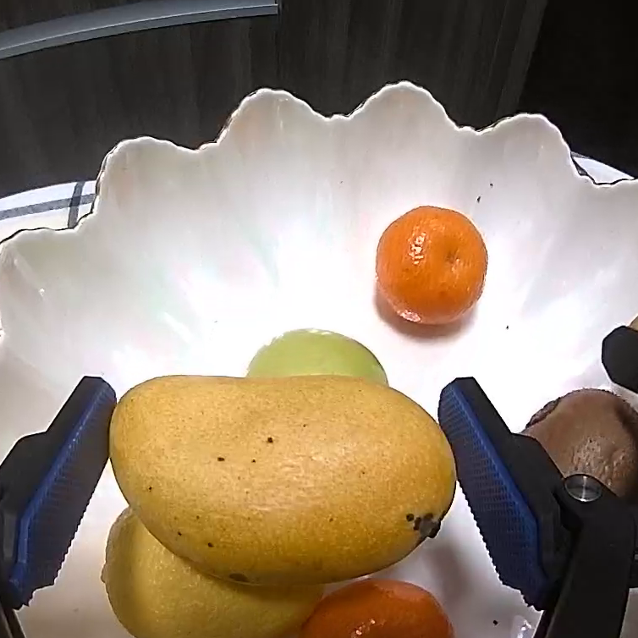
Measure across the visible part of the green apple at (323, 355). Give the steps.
Physical span ≈ 3.9 cm
Opposite edges: (257, 352), (377, 359)
Span in the image = √((377 − 257)² + (359 − 352)²) = 120 px
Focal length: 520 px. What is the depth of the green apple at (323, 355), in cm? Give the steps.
Distance from the camera = focal length × physical span / span in the image = 520 × 3.9 / 120 = 16.9 cm
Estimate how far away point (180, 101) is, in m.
0.713
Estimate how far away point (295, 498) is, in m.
0.090
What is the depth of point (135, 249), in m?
0.198
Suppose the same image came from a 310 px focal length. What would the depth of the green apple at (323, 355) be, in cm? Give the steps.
Distance from the camera = focal length × physical span / span in the image = 310 × 3.9 / 120 = 10.1 cm
